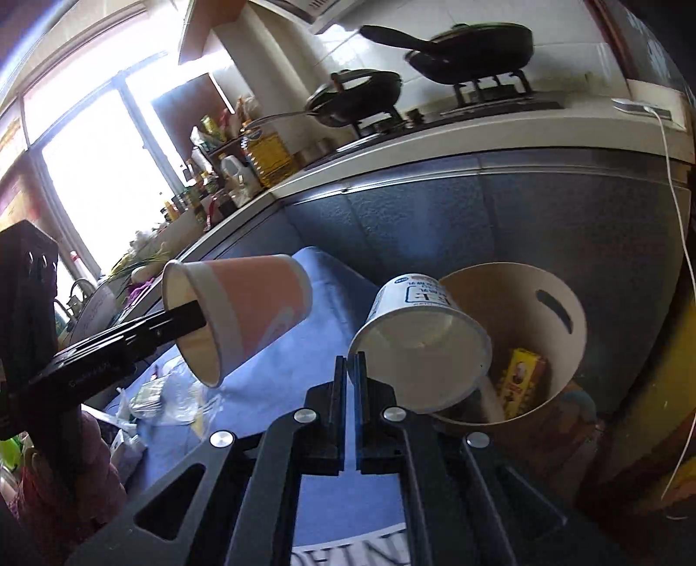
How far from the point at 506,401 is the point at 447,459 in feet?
1.044

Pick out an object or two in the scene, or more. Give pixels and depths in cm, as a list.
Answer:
- white paper cup (418,348): 16.3 cm
- round tan bin (557,314): 23.9 cm
- yellow box (522,375): 28.8 cm

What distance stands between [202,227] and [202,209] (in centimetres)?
9.4

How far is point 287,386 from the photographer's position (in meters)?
0.241

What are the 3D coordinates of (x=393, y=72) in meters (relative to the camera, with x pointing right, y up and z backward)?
(0.118, 0.623, -0.537)

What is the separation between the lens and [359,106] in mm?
607

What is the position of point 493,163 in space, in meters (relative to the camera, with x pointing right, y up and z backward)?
(0.222, 0.207, -0.333)

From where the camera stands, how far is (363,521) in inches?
5.09

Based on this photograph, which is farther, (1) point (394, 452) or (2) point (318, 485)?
(2) point (318, 485)

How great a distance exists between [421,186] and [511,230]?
0.188m

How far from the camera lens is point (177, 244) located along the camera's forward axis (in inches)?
43.71

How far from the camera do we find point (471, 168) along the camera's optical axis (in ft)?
1.215

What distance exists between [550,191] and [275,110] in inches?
49.08

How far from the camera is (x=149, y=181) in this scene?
1.045 metres

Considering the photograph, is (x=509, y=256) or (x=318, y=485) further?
(x=509, y=256)

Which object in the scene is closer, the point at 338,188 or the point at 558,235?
the point at 558,235

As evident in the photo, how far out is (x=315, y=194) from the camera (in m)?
0.741

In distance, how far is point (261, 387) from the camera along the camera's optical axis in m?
0.254
